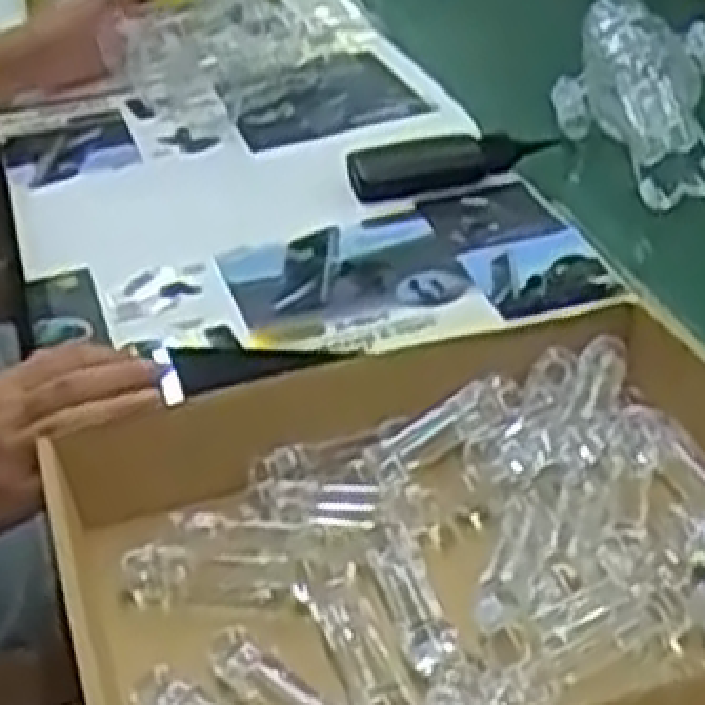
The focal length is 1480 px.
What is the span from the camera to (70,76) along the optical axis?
1302mm

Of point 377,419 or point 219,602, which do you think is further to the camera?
point 377,419

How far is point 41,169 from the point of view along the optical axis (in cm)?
116.4

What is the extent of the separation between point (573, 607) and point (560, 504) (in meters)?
0.08

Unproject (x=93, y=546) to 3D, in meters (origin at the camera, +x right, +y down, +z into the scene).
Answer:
(-0.121, 0.091, 0.701)

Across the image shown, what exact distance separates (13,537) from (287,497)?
264mm

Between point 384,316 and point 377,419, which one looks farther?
point 384,316

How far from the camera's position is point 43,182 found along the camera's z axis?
3.781 ft

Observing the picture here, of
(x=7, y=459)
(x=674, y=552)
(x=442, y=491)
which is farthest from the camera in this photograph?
(x=7, y=459)

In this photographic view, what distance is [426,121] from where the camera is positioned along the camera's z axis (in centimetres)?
116.4

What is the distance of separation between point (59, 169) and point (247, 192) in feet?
0.47

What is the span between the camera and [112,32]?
1.30 meters

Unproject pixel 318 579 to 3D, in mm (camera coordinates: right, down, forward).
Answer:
(-14, 98, 639)

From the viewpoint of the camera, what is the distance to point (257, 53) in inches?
52.13

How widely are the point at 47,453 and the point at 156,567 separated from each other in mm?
82

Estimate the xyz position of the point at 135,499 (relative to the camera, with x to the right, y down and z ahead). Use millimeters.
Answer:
(-104, 72, 721)

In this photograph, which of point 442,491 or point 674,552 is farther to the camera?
point 442,491

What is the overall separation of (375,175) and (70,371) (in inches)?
13.61

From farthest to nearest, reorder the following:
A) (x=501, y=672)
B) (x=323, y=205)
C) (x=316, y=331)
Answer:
(x=323, y=205)
(x=316, y=331)
(x=501, y=672)

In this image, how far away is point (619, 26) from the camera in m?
1.16

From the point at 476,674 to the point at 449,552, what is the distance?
11.6 cm

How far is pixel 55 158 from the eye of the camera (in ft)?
3.82

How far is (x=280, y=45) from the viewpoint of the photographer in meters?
1.34
